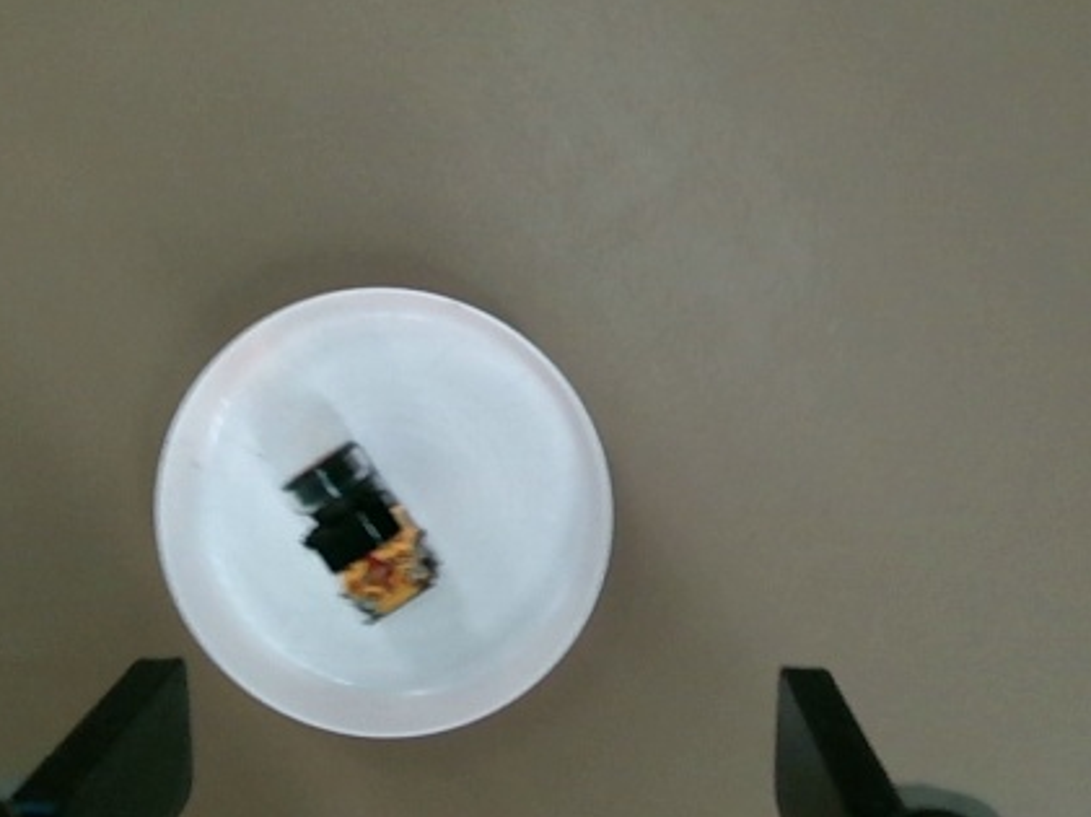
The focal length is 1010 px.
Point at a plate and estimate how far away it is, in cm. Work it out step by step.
Location: (480, 437)
Edges: (156, 512), (612, 512)
Apparent span = 612 - 156 = 456 px
True span: about 18.9 cm
Distance = focal length * true span / apparent span = 1010 * 18.9 / 456 = 41.9 cm
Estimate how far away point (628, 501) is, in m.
0.426
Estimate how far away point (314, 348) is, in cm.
41.7
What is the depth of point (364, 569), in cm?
39.8
